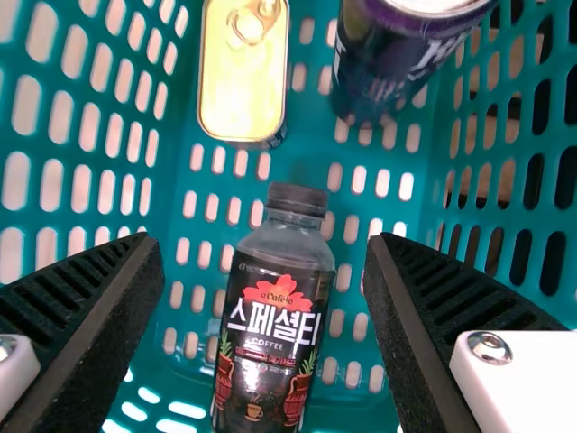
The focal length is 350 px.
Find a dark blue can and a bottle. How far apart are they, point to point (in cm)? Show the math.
Dark blue can: at (391, 42), depth ≈ 13.3 cm
Bottle: at (281, 277), depth ≈ 20.1 cm
Offset across the image ≈ 11.0 cm
Depth offset = 20.1 − 13.3 = 6.8 cm
Distance = √(offset across the image² + depth offset²) = √(11.0² + 6.8²) = 12.9 cm
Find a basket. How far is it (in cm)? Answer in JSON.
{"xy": [109, 158], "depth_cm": 20.7}
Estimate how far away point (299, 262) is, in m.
0.203
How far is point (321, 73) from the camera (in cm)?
26.9
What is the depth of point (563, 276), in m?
0.132
